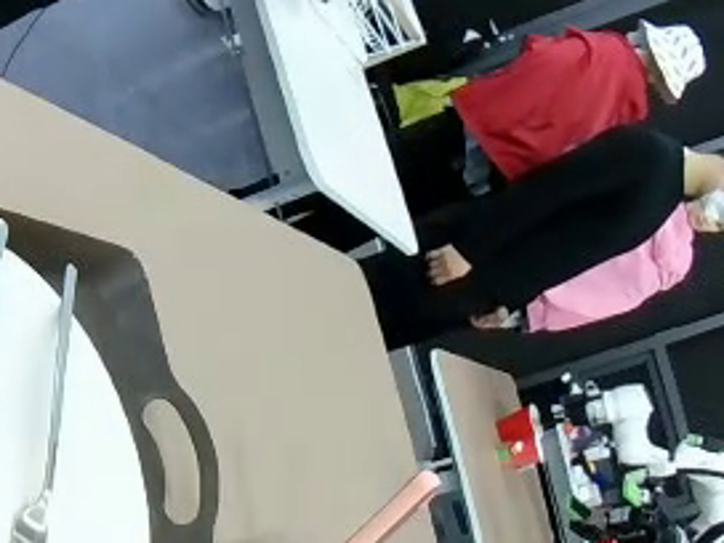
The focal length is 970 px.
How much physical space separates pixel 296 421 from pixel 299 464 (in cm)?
4.9

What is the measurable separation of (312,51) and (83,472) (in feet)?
3.62

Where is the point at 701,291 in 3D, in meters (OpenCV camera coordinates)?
(1.432, 0.069, 3.906)

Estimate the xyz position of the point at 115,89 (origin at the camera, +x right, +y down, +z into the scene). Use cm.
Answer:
(-67.9, -51.9, 262.6)

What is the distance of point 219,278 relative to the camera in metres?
0.83

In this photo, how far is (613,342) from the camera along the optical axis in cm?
400.6

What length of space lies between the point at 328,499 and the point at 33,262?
466 millimetres

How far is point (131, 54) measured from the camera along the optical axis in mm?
2812

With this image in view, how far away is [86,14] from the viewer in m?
2.62

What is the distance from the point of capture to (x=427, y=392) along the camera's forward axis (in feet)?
7.29

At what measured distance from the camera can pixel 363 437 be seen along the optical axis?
1067 mm

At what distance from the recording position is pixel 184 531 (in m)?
0.60

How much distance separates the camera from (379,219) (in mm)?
1551

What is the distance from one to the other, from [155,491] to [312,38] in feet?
3.61

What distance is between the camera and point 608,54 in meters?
2.58

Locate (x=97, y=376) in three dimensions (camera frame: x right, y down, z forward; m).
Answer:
(-0.152, 0.061, 0.543)
